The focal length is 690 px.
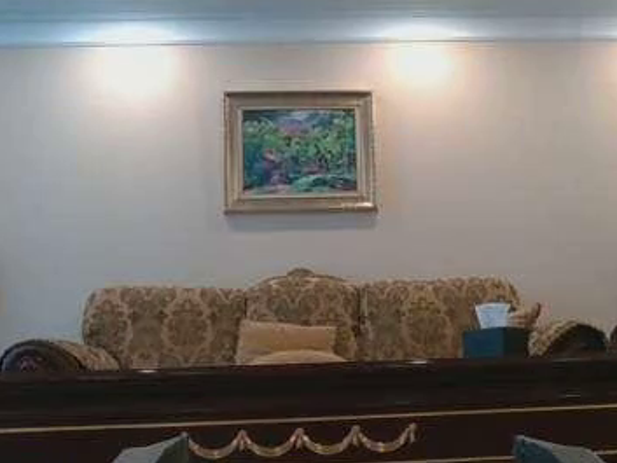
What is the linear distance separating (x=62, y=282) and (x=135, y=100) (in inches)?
41.26

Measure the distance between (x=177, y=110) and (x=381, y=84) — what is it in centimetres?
112.0

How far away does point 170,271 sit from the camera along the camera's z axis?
355.8cm

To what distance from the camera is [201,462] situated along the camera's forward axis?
50.63 inches

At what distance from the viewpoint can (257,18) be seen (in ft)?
12.81

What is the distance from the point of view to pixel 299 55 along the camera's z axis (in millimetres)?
3870

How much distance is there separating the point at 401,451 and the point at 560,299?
8.384ft

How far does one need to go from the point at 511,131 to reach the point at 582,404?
268.6 centimetres

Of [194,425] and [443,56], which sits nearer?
[194,425]

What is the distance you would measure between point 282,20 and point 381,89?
67.7 cm

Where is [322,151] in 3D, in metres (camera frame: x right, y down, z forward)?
(0.076, -0.426, 3.737)

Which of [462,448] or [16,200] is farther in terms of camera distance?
[16,200]

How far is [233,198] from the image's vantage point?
3658 millimetres

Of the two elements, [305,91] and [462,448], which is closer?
[462,448]

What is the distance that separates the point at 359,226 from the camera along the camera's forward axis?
3.65 meters

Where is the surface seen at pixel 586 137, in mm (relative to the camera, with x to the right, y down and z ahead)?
(1532, -517, 3803)

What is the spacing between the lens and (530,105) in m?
3.84

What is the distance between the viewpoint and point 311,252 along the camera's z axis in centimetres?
361.5

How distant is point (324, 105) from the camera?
378.8cm

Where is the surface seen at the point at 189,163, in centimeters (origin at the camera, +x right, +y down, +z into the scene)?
(-62.9, -35.6, 370.0)

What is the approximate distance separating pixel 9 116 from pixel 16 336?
1.18 m
